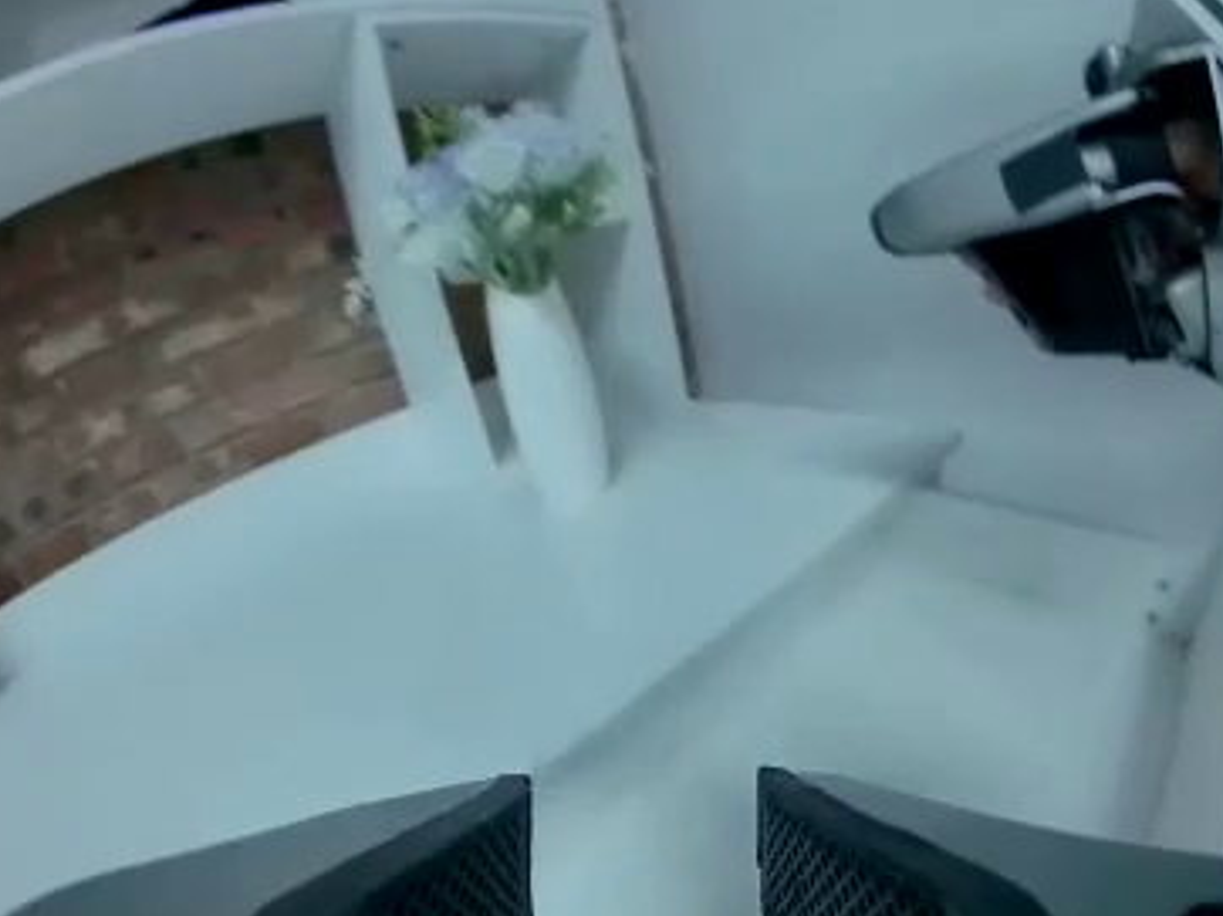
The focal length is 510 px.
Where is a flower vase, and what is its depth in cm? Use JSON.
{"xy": [542, 370], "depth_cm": 37.1}
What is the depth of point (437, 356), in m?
0.50
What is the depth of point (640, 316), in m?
0.63
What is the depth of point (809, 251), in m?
0.74
